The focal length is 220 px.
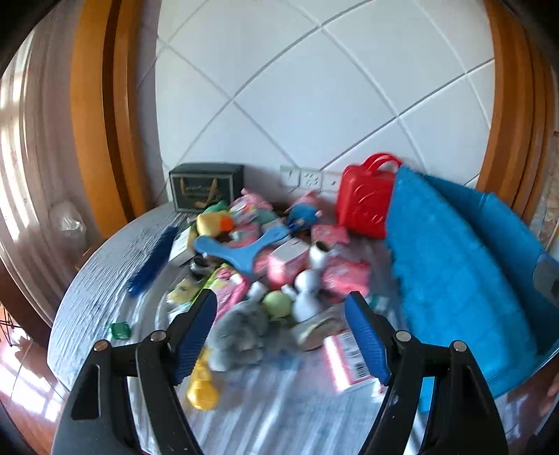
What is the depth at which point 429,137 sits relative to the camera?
1.903ft

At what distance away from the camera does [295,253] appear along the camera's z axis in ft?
1.607

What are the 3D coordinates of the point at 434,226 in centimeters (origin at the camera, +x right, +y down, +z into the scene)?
(29.4, -1.9, 33.6)

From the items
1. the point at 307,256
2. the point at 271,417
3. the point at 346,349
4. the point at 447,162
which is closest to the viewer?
the point at 271,417

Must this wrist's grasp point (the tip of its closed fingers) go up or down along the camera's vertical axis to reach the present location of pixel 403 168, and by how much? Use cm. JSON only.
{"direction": "up", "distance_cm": 21.6}

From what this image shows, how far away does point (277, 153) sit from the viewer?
0.773 m

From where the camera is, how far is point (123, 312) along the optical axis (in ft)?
1.383

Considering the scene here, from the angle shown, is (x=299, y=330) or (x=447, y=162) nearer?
(x=299, y=330)

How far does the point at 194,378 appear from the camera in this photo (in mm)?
317

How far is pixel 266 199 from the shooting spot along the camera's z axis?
2.925 ft

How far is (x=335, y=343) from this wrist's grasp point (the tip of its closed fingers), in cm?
31.9

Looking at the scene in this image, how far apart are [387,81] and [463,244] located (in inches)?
23.86

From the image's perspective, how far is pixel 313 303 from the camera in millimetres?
458

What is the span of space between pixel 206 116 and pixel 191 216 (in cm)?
41.3

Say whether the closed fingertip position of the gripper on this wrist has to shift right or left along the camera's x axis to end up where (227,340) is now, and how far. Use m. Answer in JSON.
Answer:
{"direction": "left", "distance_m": 0.095}

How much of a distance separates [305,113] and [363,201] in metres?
0.363

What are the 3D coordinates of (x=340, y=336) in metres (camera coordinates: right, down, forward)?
(0.121, 0.199, 0.390)

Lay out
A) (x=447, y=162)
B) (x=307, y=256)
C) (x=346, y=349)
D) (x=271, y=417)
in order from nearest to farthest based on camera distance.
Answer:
(x=271, y=417)
(x=346, y=349)
(x=307, y=256)
(x=447, y=162)

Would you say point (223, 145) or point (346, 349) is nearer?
point (346, 349)

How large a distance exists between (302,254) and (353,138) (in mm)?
475

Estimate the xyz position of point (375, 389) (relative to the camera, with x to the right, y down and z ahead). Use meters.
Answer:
(0.197, 0.315, 0.335)

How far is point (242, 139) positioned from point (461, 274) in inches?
31.60

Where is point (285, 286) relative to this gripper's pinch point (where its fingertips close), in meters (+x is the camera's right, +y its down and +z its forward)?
(0.012, 0.079, 0.354)

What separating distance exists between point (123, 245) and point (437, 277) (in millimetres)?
907

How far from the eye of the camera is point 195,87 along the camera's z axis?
0.671 metres

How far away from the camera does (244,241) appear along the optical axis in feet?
2.002

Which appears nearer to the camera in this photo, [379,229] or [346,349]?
[346,349]
